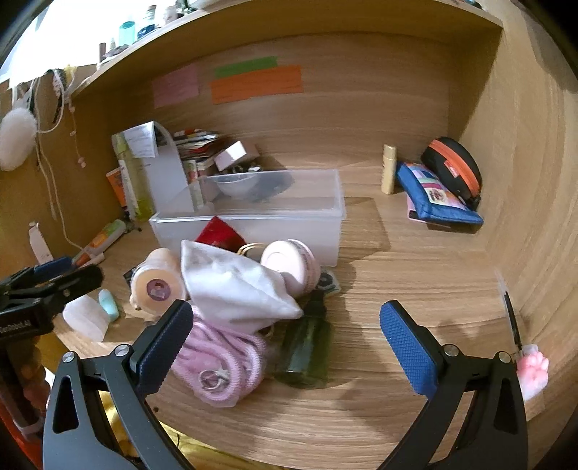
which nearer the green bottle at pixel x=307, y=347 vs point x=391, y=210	the green bottle at pixel x=307, y=347
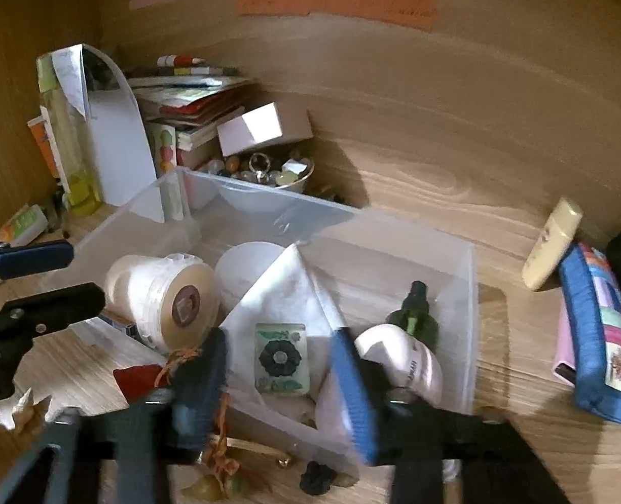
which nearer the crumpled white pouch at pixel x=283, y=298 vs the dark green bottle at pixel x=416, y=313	the crumpled white pouch
